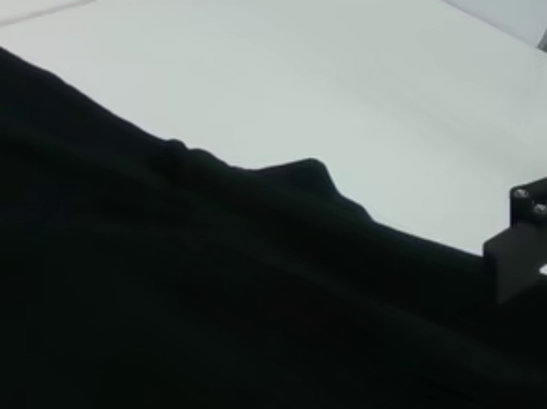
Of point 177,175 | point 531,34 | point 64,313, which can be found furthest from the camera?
point 531,34

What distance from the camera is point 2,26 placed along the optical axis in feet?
1.82

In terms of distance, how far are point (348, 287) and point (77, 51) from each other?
20.7cm

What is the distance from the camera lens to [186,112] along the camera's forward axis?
54.6cm

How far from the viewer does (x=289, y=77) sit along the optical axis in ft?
2.06

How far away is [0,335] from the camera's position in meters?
0.36

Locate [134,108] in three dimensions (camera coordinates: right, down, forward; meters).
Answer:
(-0.065, -0.045, 0.531)

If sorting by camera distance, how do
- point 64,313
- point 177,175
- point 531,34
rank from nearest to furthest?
1. point 64,313
2. point 177,175
3. point 531,34

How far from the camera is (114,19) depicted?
0.61 m

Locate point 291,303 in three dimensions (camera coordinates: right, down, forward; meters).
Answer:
(0.007, 0.037, 0.423)

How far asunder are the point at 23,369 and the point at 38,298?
0.117ft

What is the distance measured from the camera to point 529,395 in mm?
422

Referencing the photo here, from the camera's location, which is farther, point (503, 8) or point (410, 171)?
point (503, 8)

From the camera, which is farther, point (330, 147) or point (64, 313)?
point (330, 147)

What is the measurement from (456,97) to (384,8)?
4.84 inches

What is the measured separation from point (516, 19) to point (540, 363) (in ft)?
1.45

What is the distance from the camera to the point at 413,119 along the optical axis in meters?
0.64

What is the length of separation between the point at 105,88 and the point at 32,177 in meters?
0.10

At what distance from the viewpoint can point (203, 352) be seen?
0.39 metres

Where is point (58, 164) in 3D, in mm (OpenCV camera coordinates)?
(-87, -16, 459)

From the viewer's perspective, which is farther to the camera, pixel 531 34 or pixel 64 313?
pixel 531 34

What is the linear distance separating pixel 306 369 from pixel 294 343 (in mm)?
13

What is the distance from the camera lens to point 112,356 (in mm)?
373
